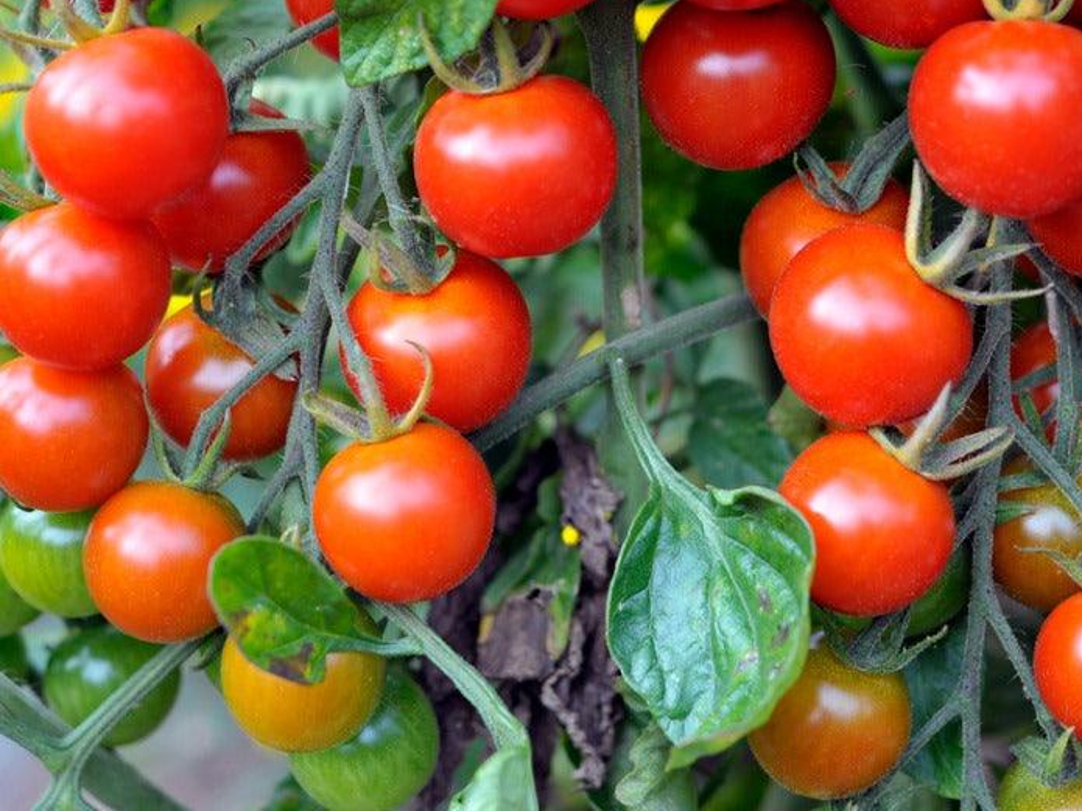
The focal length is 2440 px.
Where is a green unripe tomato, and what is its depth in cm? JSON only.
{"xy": [103, 676], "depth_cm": 42.2}
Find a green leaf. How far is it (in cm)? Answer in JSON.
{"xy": [710, 610], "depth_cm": 36.4}
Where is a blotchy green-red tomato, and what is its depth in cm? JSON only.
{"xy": [835, 729], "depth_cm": 36.8}
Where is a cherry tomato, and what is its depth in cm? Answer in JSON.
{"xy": [1015, 114], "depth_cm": 33.4}
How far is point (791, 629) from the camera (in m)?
0.344
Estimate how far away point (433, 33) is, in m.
0.337
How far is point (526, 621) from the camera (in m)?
0.414
